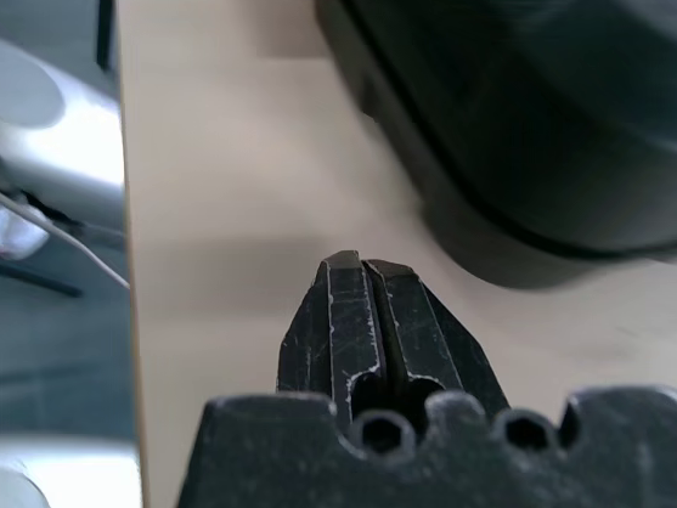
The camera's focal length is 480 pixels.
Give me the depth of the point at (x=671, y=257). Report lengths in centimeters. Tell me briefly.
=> The distance from the camera to the point at (x=671, y=257) is 14.1 centimeters.
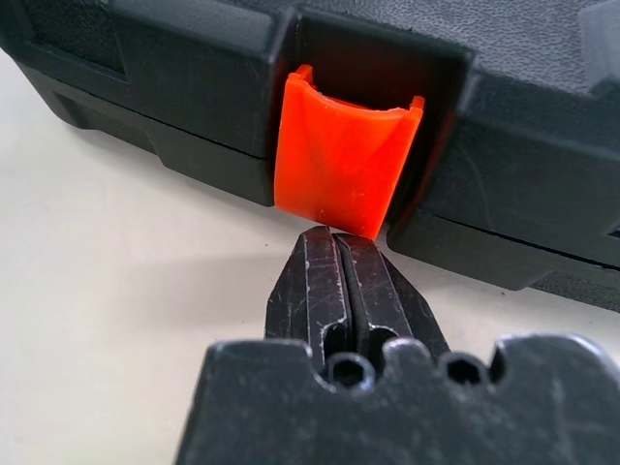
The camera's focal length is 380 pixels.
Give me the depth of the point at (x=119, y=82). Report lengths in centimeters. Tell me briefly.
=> The distance from the camera to the point at (x=119, y=82) is 8.7 centimeters.
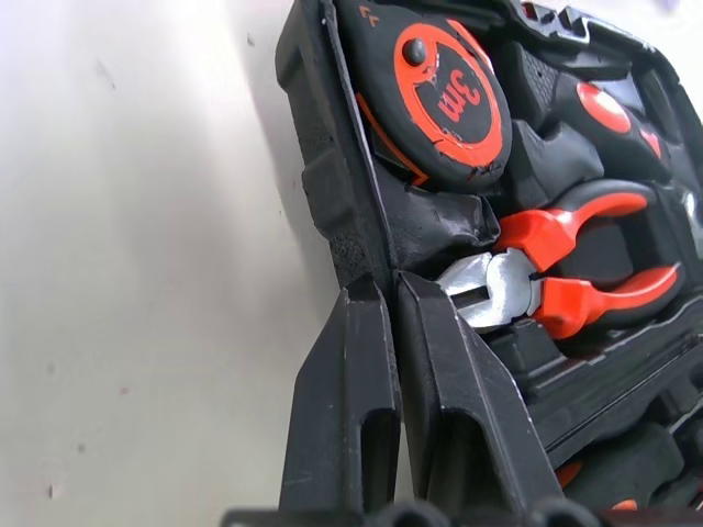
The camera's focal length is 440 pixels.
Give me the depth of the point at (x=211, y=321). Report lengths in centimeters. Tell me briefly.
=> The distance from the camera to the point at (x=211, y=321) is 11.0 centimeters.
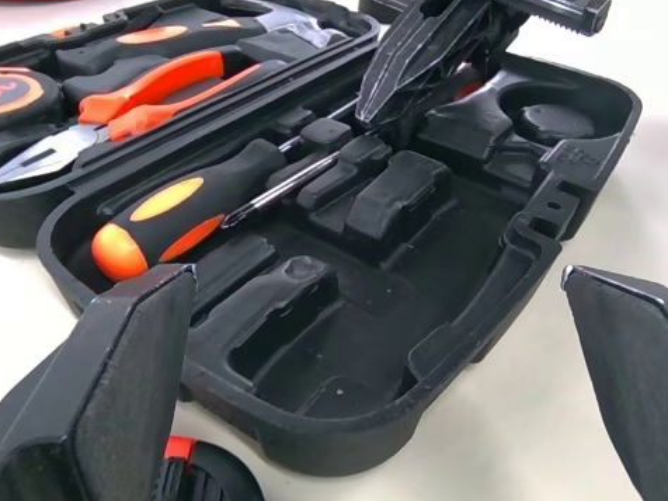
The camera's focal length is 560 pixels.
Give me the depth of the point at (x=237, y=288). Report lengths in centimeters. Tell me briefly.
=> The distance from the camera to the point at (x=237, y=288) is 18.3 centimeters.
